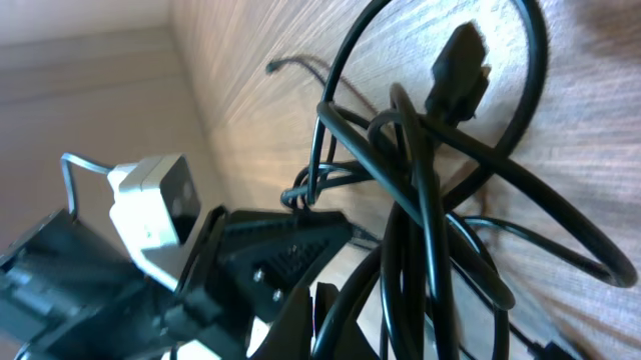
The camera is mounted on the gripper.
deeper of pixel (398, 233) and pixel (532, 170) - Pixel (532, 170).
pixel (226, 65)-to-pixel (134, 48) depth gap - 314 mm.
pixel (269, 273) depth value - 196 mm.
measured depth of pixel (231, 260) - 186 mm.
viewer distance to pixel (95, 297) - 210 mm.
